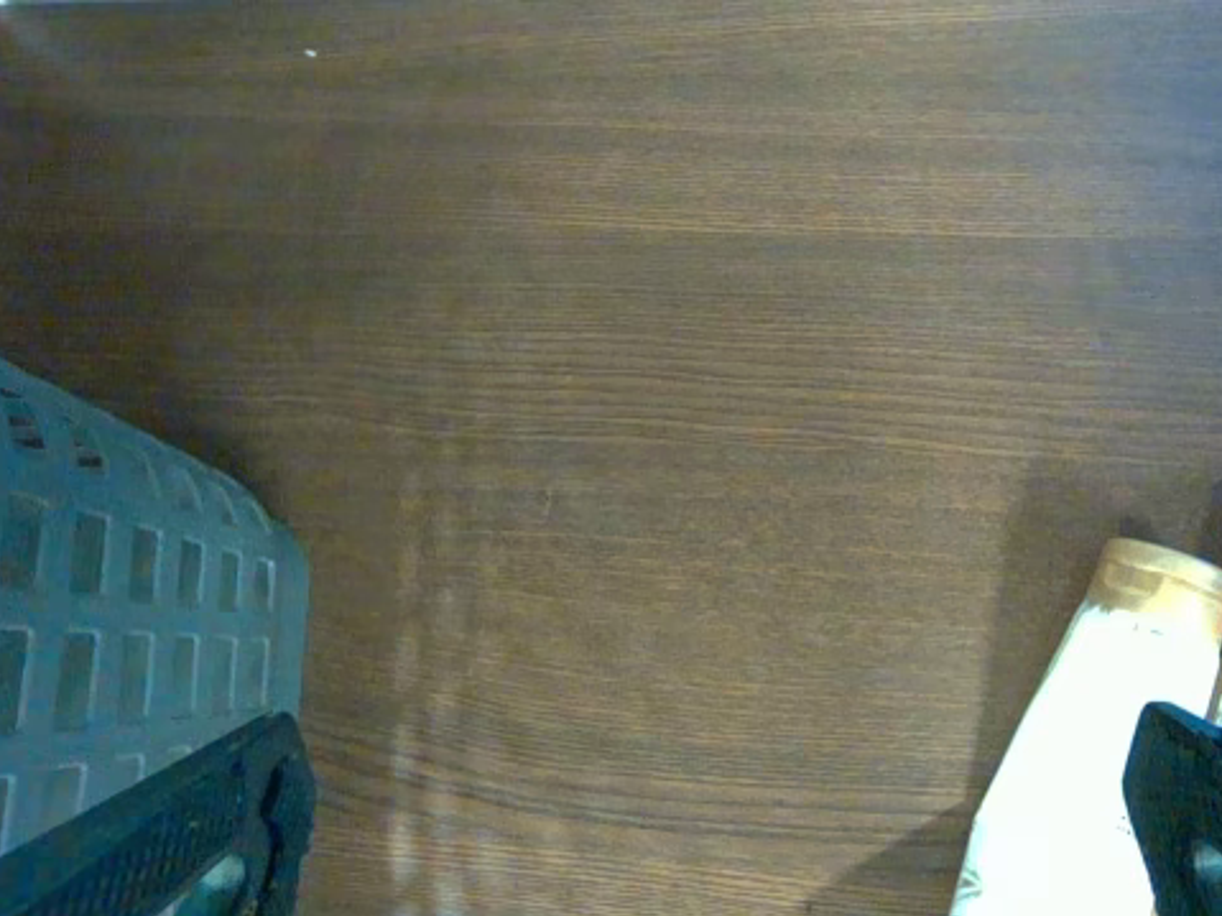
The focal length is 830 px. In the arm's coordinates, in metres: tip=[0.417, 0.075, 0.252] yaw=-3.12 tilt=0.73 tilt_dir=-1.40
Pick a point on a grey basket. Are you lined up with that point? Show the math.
Grey basket: at (105, 575)
Spot straight below the gripper: (799, 707)
Error right in the image ≈ -0.200 m
Error up in the image ≈ 0.037 m
Image right, in the arm's axes = (cos(yaw), sin(yaw)) = (cos(-3.12), sin(-3.12)) = (-1.000, -0.022)
Image up, in the arm's axes = (-sin(yaw), cos(yaw)) = (0.022, -1.000)
Move = error right * image right + error up * image up = -0.200 * (-1.000, -0.022) + 0.037 * (0.022, -1.000) = (0.201, -0.033) m
Goal = tip + move = (0.417, 0.075) + (0.201, -0.033) = (0.618, 0.042) m
Length of the move = sqrt(0.201^2 + (-0.033)^2) = 0.204 m
Lined up (within 0.02 m)? 0.204 >= 0.02, so no
